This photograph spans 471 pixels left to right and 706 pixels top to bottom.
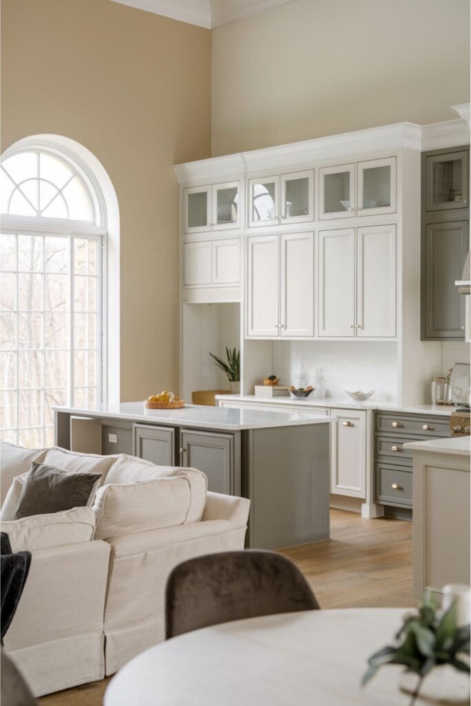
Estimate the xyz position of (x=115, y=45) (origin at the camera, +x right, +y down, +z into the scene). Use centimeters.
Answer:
(-110, -282, 813)

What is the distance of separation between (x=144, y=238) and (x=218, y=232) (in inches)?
28.5

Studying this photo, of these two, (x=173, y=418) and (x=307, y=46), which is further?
(x=307, y=46)

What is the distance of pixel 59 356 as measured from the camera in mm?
7984

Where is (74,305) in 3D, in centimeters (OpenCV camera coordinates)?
(-147, -43, 810)

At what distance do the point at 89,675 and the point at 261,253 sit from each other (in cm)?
484

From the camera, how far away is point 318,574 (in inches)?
199

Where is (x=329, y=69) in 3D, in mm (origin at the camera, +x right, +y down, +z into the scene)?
(835, -2503, 7840)

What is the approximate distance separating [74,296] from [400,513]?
3495 mm

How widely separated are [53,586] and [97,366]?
5.04 metres

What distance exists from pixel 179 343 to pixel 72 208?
164 cm

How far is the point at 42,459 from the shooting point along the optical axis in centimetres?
498

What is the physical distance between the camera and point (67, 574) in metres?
3.38

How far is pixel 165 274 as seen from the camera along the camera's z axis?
853 cm

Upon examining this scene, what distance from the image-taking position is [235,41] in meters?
8.70

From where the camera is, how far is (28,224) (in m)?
7.70

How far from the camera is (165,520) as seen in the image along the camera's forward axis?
12.5 feet

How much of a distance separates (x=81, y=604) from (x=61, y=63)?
562 centimetres

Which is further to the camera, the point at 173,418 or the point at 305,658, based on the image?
the point at 173,418

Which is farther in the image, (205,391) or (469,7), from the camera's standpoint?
(205,391)

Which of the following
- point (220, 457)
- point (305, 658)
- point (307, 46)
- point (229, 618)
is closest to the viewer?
point (305, 658)

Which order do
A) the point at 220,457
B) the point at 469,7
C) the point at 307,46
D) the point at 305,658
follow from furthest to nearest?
the point at 307,46 → the point at 469,7 → the point at 220,457 → the point at 305,658

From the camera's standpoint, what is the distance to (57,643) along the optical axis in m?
3.39
